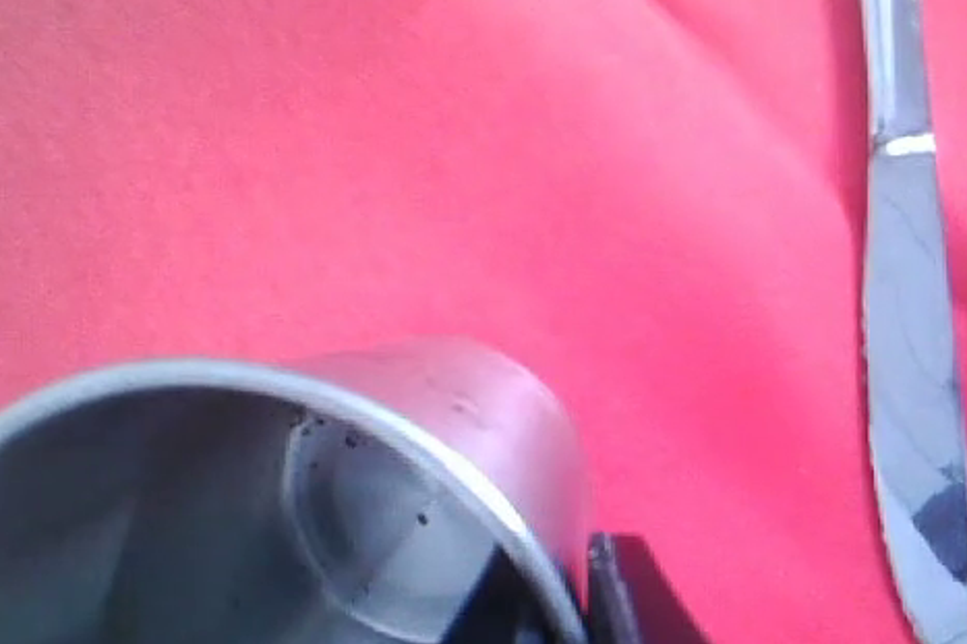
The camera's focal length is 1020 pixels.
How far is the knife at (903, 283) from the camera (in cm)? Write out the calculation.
Actual size ~ 1.5 cm
Opposite edges: (864, 288), (946, 279)
Apparent size = sqrt((946 - 864)**2 + (288 - 279)**2) = 82 px
Distance = focal length * actual size / apparent size = 1020 * 1.5 / 82 = 18.7 cm
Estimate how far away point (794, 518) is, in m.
0.186
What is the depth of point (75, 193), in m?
0.176
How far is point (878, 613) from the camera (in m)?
0.188
